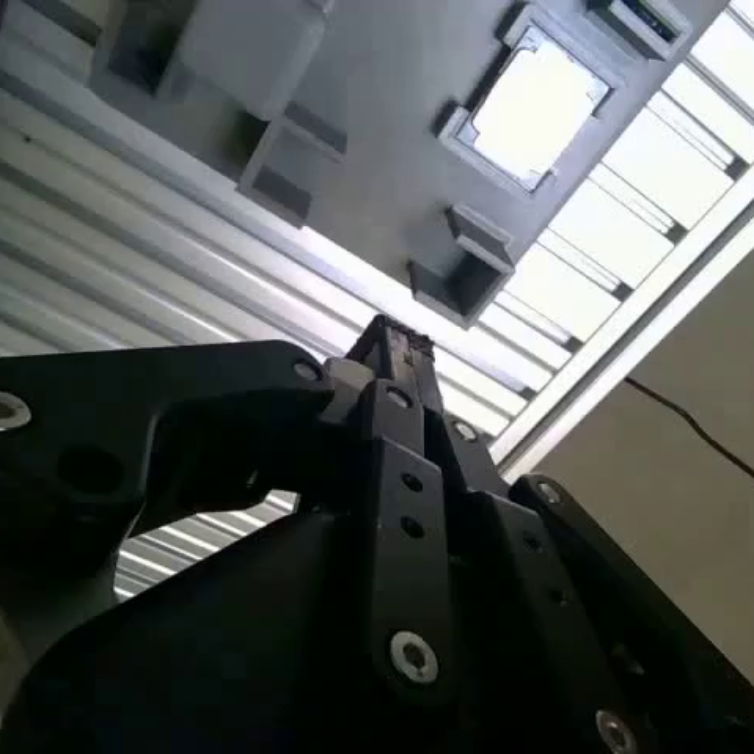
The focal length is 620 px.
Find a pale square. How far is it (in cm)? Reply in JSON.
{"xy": [534, 109], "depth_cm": 27.0}
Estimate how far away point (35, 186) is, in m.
0.305
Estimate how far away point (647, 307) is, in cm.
34.8
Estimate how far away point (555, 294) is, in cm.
34.0
